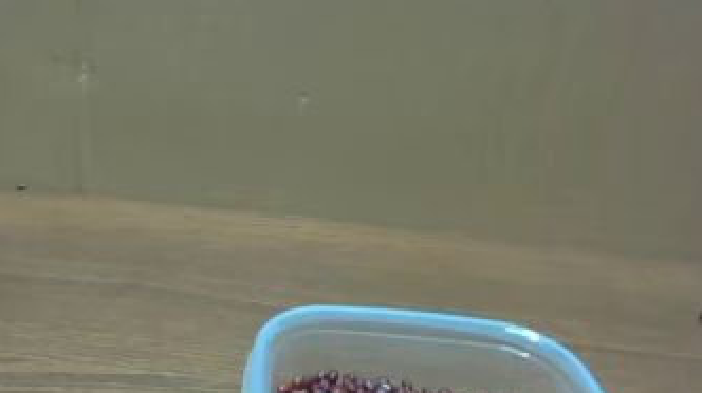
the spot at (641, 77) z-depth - 24 inches
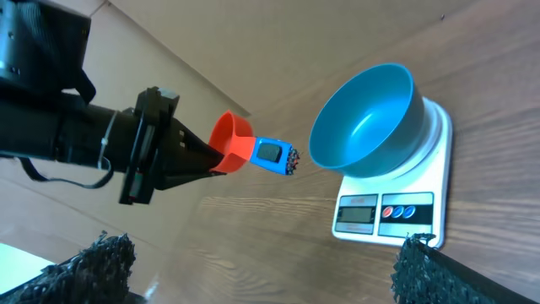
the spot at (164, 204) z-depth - 37 inches
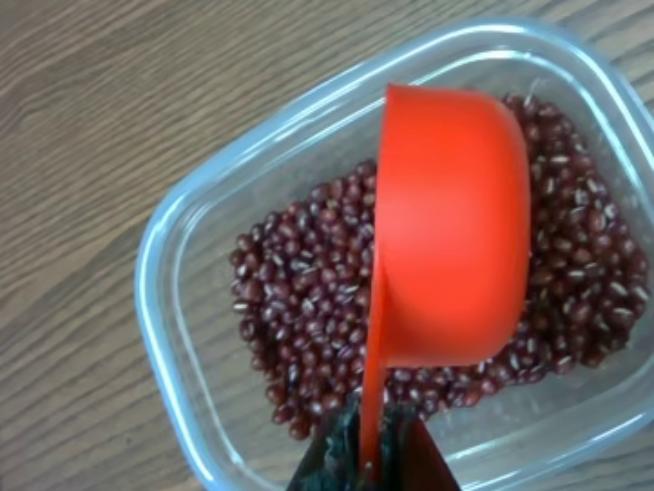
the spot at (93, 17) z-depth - 12 inches
